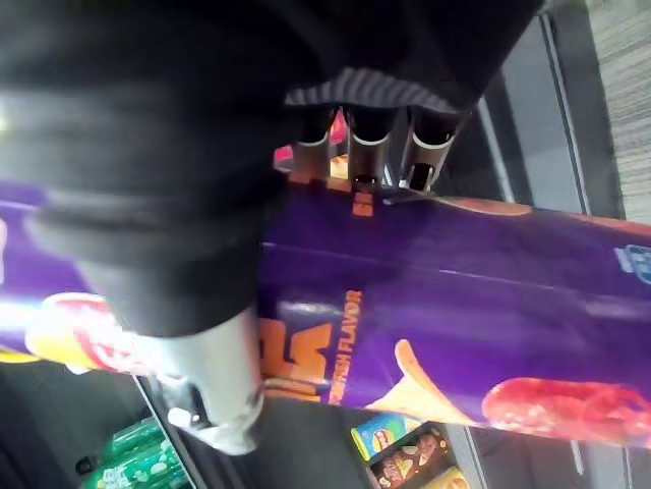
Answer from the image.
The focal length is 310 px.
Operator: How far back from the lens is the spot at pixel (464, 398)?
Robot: 3.4 in.
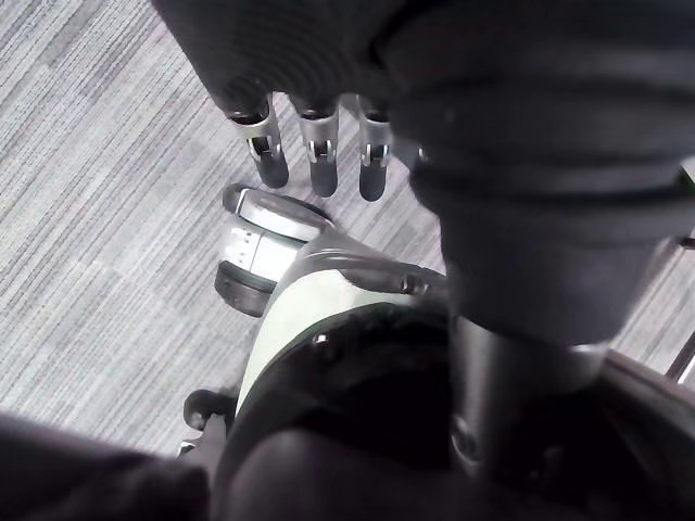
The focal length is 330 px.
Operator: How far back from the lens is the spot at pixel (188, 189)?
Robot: 22.4 in.
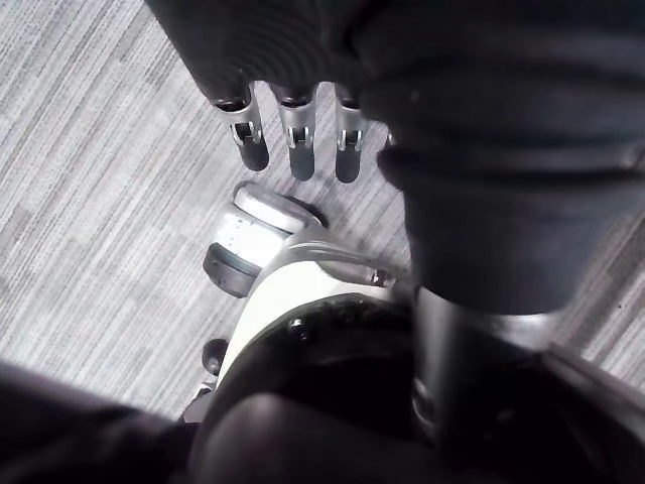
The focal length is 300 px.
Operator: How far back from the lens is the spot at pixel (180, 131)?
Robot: 22.8 in.
